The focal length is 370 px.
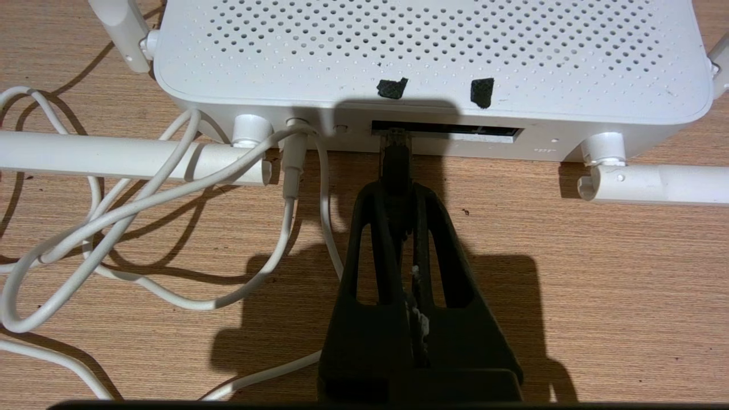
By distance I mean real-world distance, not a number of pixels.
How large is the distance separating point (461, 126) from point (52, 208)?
0.171 meters

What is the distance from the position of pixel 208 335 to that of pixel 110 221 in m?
0.060

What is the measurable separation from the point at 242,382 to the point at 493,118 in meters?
0.129

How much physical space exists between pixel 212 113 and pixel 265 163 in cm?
2.6

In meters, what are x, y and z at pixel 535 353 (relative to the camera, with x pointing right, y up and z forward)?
(0.064, -0.055, 0.139)

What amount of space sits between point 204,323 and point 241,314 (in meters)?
0.014

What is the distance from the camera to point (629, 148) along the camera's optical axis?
14.8cm

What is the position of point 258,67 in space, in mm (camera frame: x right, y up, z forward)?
(-38, 51, 132)

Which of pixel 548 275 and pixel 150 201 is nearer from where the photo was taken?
pixel 150 201

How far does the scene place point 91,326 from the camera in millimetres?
140

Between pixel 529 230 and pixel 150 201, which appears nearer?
pixel 150 201

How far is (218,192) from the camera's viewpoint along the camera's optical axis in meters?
0.157

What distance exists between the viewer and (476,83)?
5.10 inches

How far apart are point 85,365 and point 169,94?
10.2cm

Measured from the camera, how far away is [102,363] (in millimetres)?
136

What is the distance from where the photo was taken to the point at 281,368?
0.133m

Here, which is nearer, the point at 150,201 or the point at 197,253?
the point at 150,201

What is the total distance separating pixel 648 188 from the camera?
13.1 cm

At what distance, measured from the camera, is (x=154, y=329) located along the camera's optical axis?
140mm

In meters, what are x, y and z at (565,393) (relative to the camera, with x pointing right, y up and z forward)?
(0.073, -0.068, 0.135)

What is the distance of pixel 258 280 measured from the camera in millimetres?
131
